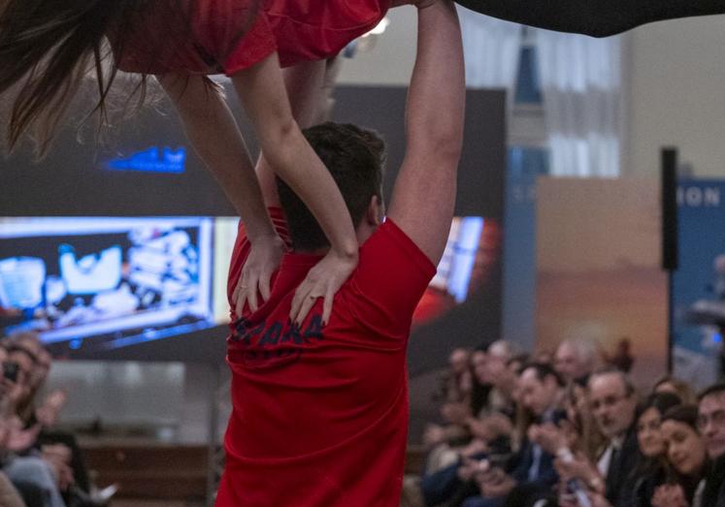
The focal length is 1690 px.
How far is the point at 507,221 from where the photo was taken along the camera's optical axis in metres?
13.7

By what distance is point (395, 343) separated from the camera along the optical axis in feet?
6.98

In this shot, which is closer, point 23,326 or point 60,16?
point 60,16

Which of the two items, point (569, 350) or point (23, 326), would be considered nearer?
point (569, 350)

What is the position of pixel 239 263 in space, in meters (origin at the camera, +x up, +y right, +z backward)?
(-0.01, -0.17, -2.35)

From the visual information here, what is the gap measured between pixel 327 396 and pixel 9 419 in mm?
6279

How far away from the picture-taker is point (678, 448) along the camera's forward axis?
559 cm

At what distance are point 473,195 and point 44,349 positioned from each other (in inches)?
121

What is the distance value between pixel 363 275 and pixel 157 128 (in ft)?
29.9

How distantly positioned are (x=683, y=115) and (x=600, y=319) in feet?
11.4

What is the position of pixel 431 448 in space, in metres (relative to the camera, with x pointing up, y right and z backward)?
(-1.20, 0.42, -10.42)

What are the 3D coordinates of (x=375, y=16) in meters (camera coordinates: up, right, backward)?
(0.33, 0.02, -2.34)

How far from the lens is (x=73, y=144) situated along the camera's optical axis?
11153 millimetres

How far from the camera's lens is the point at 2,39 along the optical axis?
2.08 metres

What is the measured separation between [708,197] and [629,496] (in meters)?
6.19

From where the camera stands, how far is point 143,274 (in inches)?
436

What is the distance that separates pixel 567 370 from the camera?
847 centimetres

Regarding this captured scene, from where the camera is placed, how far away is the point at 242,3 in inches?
83.2

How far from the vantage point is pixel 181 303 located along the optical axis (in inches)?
436

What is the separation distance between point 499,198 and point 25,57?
941 cm

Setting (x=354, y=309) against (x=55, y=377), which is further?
(x=55, y=377)

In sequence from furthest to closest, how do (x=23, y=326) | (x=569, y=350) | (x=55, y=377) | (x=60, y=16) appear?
(x=55, y=377)
(x=23, y=326)
(x=569, y=350)
(x=60, y=16)

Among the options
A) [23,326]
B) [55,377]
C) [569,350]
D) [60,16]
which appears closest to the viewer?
[60,16]
